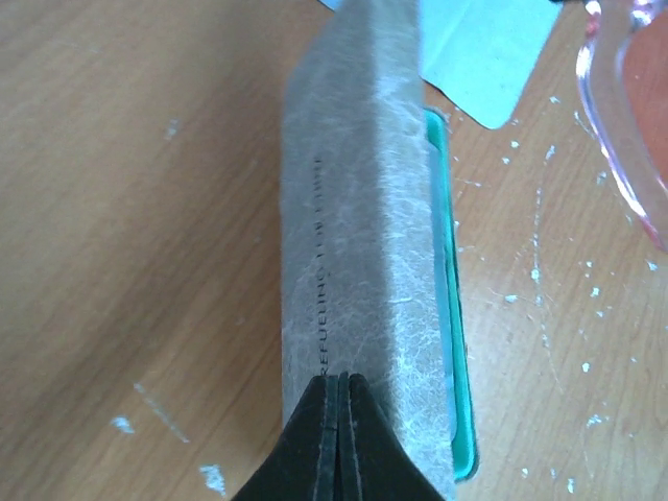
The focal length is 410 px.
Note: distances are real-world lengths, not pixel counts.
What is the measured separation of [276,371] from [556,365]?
0.14m

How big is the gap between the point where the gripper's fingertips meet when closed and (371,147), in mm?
63

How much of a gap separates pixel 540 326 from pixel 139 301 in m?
0.19

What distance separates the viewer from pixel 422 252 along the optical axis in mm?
104

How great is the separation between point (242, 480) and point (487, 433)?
165 mm

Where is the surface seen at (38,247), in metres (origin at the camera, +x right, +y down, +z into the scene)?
(-0.106, -0.001, 0.147)

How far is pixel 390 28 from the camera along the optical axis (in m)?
0.11

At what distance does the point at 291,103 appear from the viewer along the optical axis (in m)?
0.15

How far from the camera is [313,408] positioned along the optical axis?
0.244 ft

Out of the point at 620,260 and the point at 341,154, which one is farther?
the point at 620,260

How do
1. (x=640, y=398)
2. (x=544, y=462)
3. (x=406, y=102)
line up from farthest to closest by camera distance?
1. (x=640, y=398)
2. (x=544, y=462)
3. (x=406, y=102)

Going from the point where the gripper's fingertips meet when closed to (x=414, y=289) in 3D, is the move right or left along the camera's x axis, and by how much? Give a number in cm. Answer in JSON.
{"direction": "right", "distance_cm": 1.9}

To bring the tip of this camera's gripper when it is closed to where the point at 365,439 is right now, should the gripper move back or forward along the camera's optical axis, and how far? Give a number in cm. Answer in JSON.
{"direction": "back", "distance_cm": 3.1}

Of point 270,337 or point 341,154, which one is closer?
point 341,154

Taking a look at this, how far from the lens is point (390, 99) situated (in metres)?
0.11

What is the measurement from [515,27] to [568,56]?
4.0 centimetres

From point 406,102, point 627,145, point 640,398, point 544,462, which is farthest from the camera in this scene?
point 627,145

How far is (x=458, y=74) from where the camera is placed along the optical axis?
0.22m

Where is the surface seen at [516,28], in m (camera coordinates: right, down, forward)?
(0.110, -0.132, 0.239)

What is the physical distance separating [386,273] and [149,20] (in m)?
0.16

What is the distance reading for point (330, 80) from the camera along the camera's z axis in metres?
0.13

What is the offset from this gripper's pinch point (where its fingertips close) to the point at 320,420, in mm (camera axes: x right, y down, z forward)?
(-3, -5, -24)

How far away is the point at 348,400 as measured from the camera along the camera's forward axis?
7.8 centimetres

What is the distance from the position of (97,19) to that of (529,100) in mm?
220

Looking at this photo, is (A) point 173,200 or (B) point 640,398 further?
(B) point 640,398

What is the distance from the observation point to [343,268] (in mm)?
110

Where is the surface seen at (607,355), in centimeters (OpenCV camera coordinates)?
(14.7, 5.5, 21.4)
